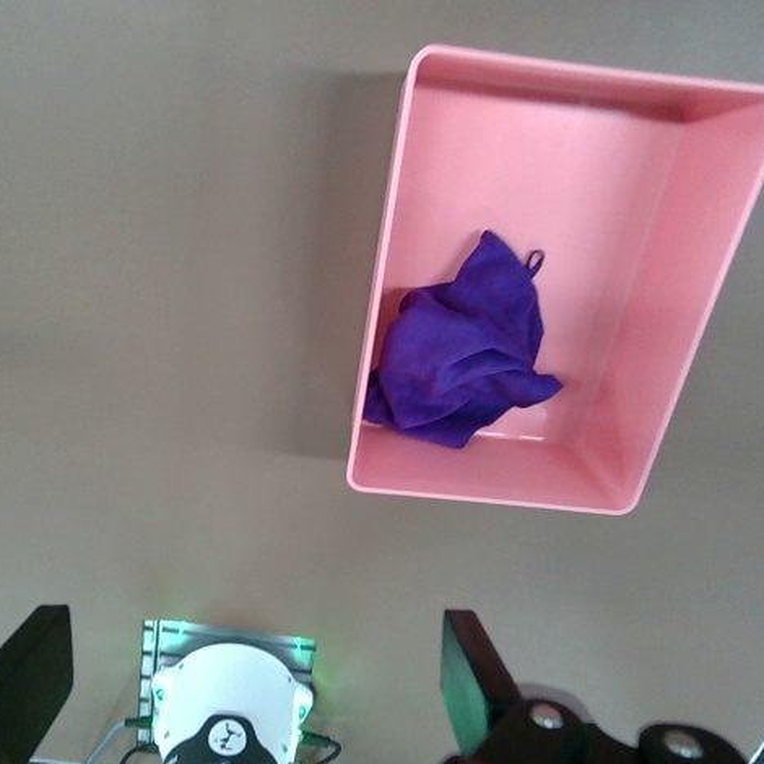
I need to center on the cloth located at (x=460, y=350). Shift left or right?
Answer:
right
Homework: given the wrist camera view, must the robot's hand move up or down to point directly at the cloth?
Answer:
up
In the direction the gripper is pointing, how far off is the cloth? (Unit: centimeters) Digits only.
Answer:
34.1
